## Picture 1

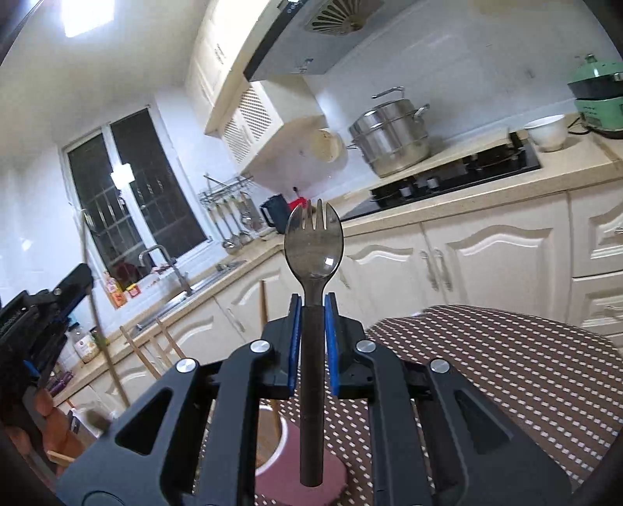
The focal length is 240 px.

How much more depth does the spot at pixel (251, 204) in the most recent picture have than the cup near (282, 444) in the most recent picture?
164.9 cm
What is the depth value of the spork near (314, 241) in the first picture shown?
13.5 cm
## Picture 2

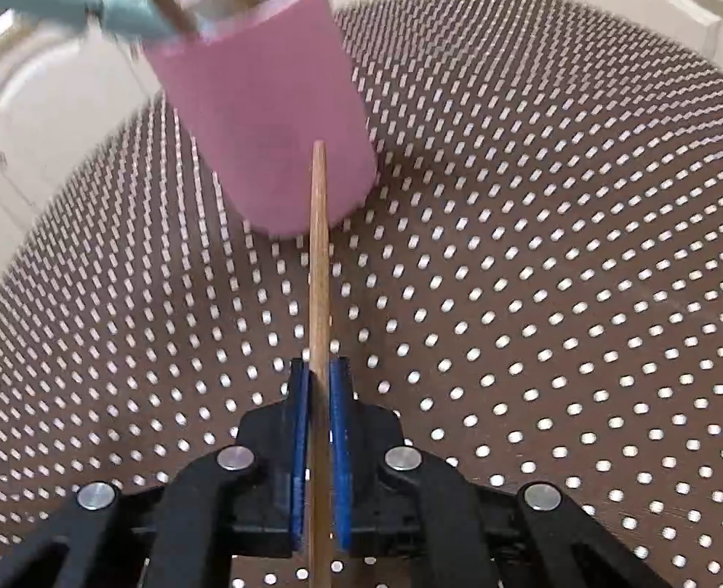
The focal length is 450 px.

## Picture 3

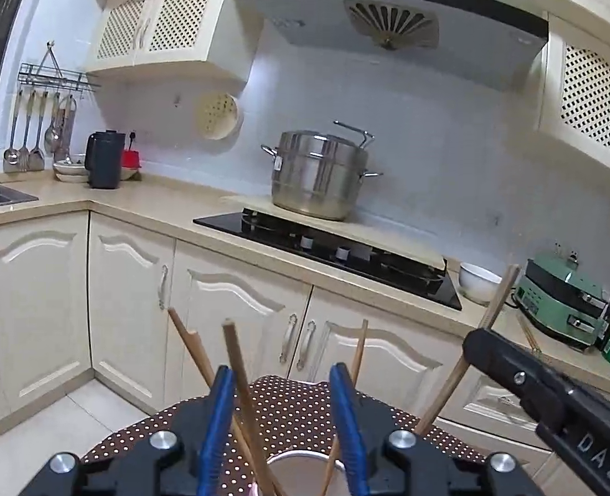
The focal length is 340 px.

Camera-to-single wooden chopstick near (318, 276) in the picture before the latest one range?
14.6 cm
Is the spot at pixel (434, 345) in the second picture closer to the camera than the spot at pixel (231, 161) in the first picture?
Yes
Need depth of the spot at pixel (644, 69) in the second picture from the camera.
23.7 cm
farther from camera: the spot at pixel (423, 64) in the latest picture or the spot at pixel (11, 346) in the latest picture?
The spot at pixel (423, 64) in the latest picture
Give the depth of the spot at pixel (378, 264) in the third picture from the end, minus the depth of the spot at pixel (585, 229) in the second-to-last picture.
60.9 cm
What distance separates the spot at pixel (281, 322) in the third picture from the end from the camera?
9.9 cm
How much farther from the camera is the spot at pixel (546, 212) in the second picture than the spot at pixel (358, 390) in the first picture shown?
13.0 cm
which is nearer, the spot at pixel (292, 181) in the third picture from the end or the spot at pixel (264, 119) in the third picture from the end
The spot at pixel (264, 119) in the third picture from the end
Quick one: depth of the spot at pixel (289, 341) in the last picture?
83.3 cm
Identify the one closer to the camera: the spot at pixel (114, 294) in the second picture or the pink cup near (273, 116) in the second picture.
The pink cup near (273, 116) in the second picture
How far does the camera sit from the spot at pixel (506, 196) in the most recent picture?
112.1 cm
